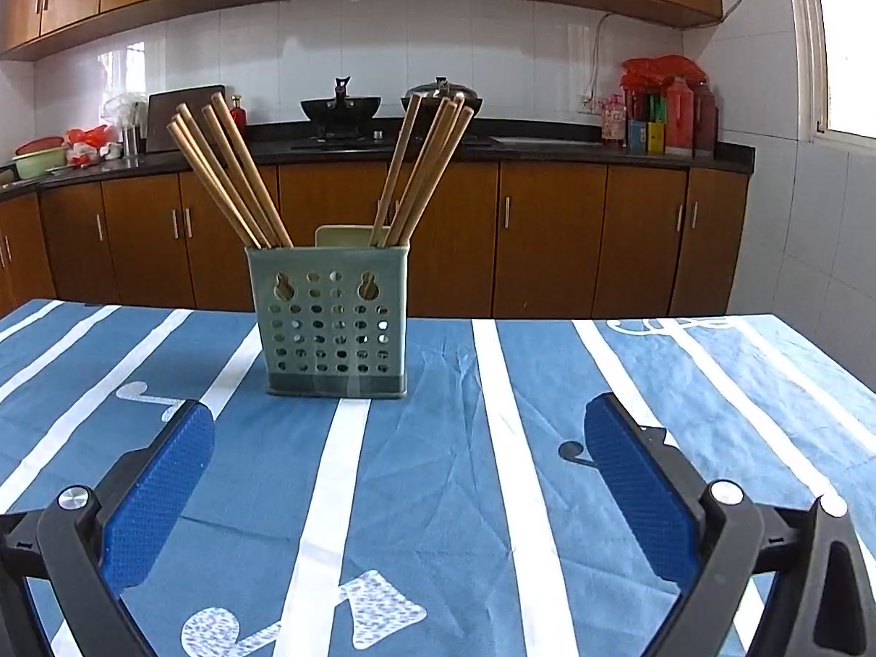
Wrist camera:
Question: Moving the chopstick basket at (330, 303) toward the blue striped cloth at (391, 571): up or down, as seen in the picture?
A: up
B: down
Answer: B

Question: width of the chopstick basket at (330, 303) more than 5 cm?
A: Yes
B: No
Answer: A

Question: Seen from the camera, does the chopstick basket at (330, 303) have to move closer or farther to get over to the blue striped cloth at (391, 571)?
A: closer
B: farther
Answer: A

